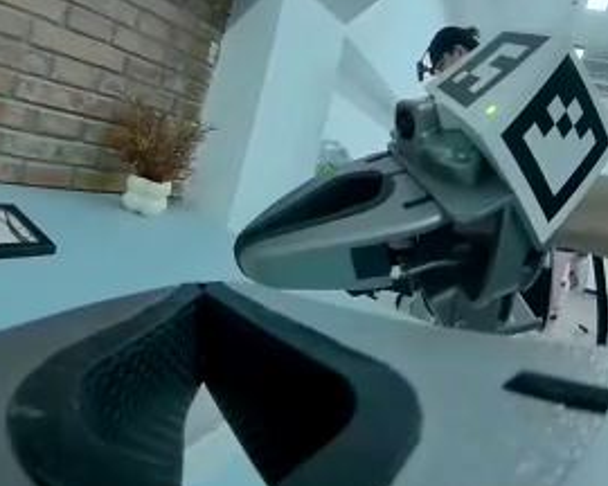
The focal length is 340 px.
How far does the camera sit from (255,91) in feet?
2.755

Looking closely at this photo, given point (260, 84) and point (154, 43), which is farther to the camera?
point (260, 84)

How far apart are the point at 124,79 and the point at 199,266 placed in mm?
483

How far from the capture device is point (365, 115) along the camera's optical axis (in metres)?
2.125

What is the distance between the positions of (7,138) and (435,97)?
2.350 feet

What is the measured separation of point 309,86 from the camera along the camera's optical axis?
3.329ft

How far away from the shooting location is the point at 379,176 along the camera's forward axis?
19.8cm

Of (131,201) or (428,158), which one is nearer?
(428,158)

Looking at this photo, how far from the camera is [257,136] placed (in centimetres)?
88.0

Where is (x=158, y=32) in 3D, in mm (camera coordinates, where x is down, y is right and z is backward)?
(-510, -342, -670)

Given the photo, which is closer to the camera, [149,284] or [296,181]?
[149,284]

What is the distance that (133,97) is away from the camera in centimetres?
69.5

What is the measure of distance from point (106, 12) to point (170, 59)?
223 millimetres

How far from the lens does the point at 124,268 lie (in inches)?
18.08

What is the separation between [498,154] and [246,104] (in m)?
0.827

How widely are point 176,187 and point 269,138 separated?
0.311 metres

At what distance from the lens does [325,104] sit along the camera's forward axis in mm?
1136

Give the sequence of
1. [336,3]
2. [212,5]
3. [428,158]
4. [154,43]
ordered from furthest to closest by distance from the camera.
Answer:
[336,3]
[212,5]
[154,43]
[428,158]

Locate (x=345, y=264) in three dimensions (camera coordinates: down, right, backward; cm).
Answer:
(1.0, 1.9, -17.0)

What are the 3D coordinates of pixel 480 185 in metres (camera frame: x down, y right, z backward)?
(-0.021, 0.079, -0.154)

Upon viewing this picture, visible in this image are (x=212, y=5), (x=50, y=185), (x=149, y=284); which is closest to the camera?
(x=149, y=284)

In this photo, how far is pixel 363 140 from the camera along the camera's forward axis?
7.246 ft

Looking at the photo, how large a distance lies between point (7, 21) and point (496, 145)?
2.423 ft
